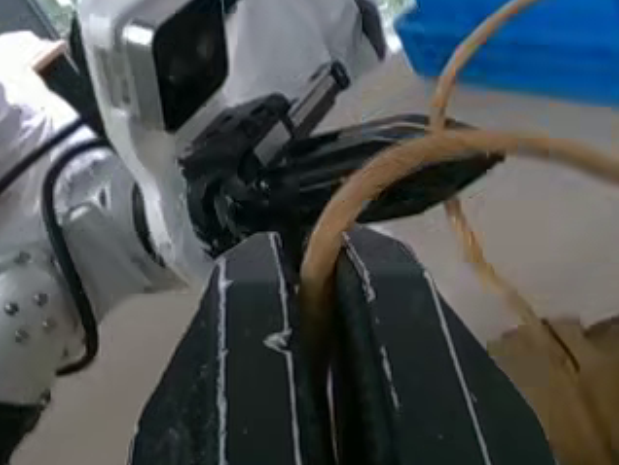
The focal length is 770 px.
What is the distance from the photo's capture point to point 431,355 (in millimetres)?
70

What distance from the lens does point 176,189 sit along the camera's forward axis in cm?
26.9

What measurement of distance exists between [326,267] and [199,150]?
0.627 ft

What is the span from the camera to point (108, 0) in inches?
10.01

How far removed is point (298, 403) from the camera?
65 millimetres

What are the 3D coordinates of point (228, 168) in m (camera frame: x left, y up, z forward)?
(0.027, 0.022, 0.257)

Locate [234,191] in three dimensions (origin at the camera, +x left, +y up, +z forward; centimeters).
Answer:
(2.5, 1.4, 25.4)

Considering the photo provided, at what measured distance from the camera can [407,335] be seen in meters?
0.072

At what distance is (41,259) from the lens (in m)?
0.315

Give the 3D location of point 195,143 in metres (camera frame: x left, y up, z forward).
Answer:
(0.041, 0.032, 0.274)

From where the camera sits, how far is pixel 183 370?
0.230 feet

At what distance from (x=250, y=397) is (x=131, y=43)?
209mm

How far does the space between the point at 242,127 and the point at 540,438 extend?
21.9 cm

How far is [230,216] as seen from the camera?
0.837ft

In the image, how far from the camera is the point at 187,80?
0.274 meters

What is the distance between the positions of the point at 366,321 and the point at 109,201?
0.841ft
